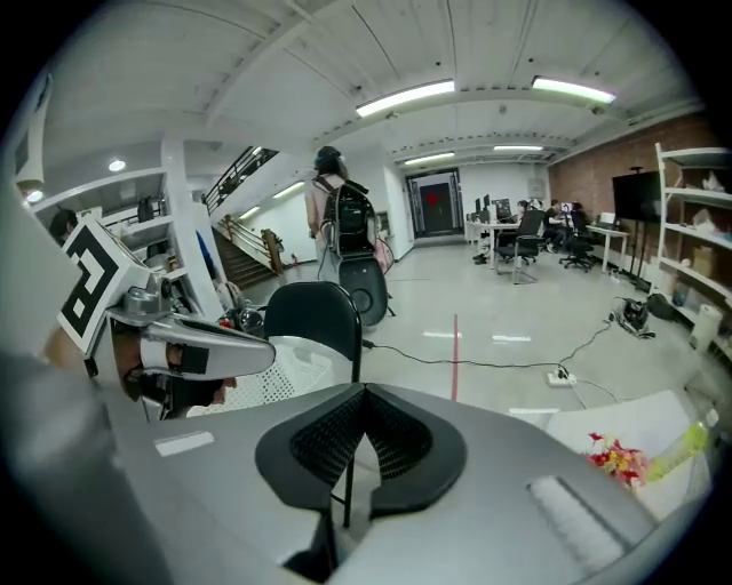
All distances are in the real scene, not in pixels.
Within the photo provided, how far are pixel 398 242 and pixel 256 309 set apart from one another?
3505 mm

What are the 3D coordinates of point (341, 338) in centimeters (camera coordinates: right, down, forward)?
(-6.4, 10.5, 43.4)

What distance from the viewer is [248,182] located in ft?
11.324

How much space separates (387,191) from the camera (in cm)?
358.7

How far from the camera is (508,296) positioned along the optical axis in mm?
1659

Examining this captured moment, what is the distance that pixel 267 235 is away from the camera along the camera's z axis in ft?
12.842

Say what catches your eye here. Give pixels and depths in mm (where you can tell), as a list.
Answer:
- chair (316, 314): 488 mm
- flowers (617, 456)

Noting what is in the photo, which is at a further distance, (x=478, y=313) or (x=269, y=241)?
(x=269, y=241)

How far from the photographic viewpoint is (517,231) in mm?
1932

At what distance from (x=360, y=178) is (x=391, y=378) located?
4.229 m

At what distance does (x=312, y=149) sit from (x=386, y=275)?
9.490 ft

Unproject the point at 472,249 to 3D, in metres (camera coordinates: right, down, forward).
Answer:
(2.877, -1.300, 4.161)

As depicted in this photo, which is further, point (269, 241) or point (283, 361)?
point (269, 241)

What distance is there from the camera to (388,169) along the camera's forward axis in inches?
144.69

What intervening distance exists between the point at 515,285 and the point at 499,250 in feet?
1.744

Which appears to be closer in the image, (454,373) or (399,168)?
(454,373)

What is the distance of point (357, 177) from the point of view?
3643mm

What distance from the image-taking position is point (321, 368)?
432 mm
